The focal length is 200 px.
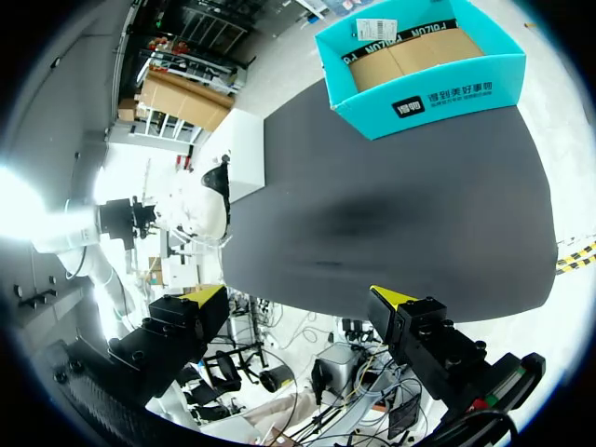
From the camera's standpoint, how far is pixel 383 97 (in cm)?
25.9

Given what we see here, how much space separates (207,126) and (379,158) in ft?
12.773

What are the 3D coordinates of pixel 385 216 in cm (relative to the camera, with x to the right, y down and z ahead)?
(18.0, -0.6, 38.8)

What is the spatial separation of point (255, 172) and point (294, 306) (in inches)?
18.28

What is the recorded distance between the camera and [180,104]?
2.575 meters

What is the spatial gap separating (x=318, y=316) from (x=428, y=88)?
155.4 centimetres

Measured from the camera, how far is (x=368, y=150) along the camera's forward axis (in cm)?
42.0

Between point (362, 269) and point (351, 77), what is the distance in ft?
1.632

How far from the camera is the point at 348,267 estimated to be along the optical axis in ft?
1.448

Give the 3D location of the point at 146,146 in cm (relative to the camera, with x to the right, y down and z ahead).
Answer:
(-383.6, -183.1, 360.5)

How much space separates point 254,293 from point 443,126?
2.583 ft

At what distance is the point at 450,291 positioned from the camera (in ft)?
0.902

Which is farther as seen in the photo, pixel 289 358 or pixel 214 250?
pixel 214 250

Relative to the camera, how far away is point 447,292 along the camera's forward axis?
0.915 feet

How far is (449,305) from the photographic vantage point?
271mm

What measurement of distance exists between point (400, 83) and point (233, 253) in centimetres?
84.5

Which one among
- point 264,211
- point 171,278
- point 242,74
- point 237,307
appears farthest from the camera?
point 171,278

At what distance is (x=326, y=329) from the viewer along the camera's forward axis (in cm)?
135.7

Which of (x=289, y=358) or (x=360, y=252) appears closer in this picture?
(x=360, y=252)

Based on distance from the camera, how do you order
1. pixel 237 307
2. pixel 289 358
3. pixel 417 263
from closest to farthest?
pixel 417 263 < pixel 289 358 < pixel 237 307

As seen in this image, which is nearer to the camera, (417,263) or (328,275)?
(417,263)

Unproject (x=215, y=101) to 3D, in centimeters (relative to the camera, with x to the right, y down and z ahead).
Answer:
(-150.2, -210.8, 285.3)

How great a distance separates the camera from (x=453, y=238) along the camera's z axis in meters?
0.283
